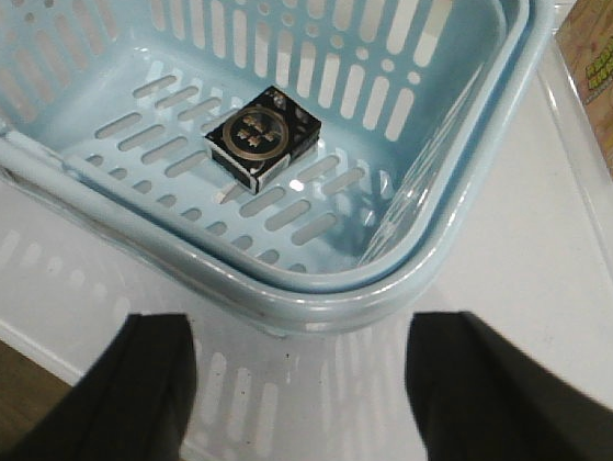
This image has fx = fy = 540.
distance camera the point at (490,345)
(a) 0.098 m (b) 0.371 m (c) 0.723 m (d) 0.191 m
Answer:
a
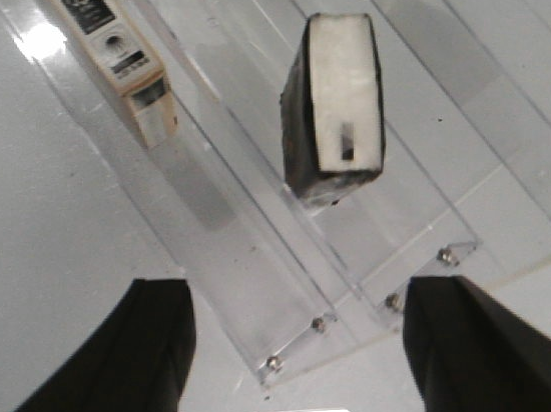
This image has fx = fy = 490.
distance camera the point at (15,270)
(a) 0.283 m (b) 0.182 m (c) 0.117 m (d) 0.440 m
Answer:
a
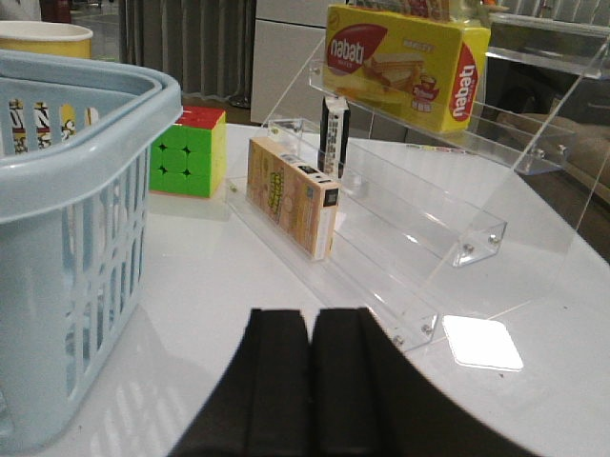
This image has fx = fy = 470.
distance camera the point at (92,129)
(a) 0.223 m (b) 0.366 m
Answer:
a
